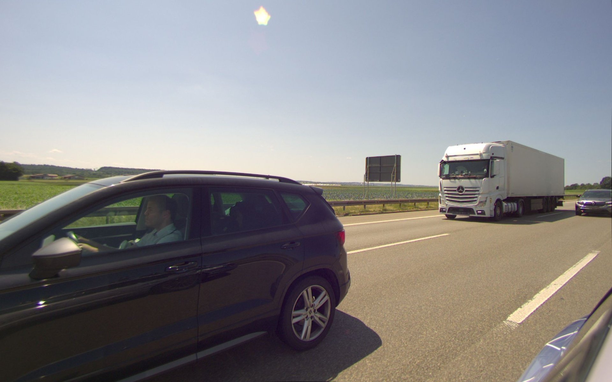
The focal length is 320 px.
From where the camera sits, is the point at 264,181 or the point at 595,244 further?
the point at 595,244

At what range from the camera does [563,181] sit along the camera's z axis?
78.8 ft

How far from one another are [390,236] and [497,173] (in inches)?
342

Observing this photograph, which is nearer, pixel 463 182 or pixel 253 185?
pixel 253 185

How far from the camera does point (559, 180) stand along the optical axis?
76.5ft

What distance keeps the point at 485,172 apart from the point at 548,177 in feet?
32.5

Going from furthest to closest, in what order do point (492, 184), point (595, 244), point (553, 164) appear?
point (553, 164) > point (492, 184) > point (595, 244)

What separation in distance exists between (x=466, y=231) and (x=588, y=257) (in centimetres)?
403

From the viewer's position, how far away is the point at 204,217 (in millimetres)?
2405

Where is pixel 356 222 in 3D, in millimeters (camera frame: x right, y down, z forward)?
(2303, 1464, 13447)

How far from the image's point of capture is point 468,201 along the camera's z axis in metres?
15.5

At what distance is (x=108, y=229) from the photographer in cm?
269

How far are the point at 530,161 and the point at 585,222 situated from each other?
503 cm

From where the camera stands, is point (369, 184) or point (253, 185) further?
point (369, 184)

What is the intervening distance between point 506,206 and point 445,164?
3532 mm

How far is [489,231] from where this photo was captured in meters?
11.1

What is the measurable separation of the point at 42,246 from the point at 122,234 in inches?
21.9

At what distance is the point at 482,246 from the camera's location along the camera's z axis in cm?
819

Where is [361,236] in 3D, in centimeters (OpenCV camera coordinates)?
(185, 146, 981)

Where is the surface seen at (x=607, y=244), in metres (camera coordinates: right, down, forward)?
(8.34, 1.50, 8.63)

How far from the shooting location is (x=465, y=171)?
56.0 feet

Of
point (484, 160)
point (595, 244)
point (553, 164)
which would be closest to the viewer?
point (595, 244)

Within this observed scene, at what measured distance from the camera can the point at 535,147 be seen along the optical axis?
756 inches
